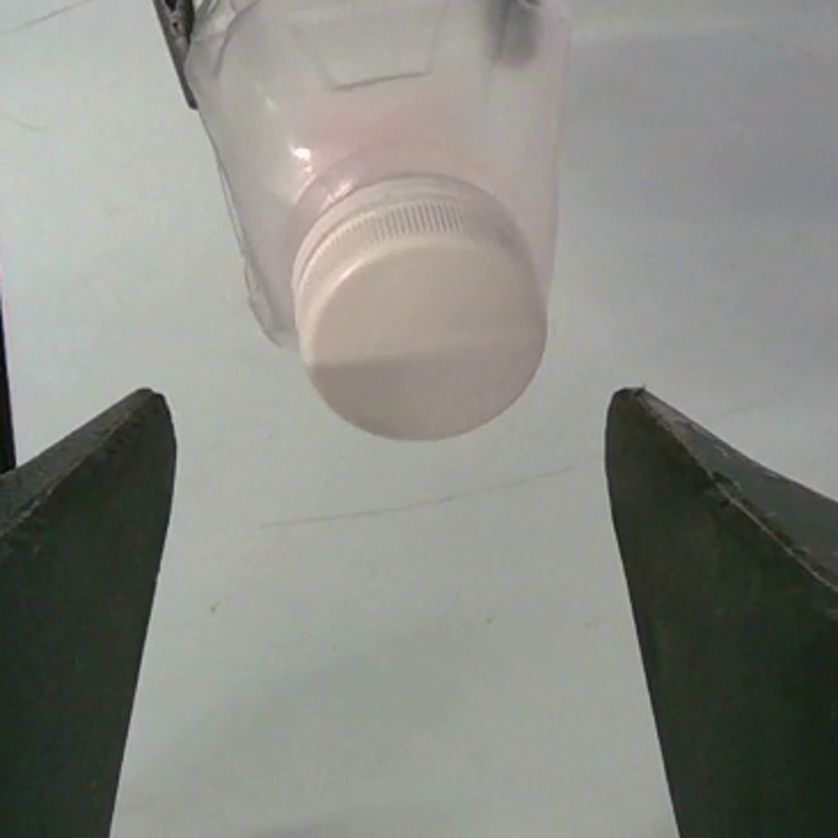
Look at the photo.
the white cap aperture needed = 3.8 centimetres
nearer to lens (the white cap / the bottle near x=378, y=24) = the white cap
